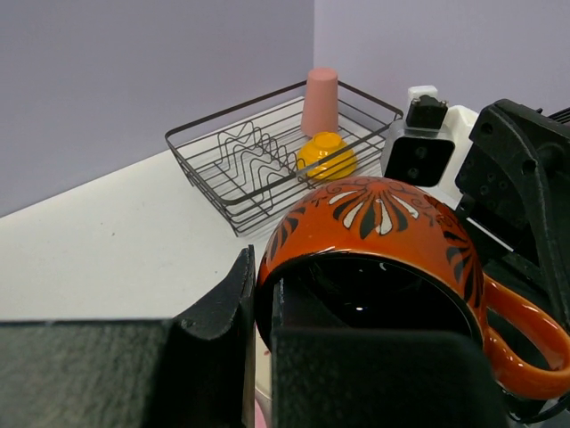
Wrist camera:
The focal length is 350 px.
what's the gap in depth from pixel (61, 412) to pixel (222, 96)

31.5 inches.

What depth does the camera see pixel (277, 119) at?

34.9 inches.

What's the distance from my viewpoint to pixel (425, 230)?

4.1 inches.

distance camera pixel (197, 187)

27.8 inches.

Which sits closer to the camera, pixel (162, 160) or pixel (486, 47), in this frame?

Pixel (486, 47).

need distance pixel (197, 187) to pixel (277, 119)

12.0 inches.

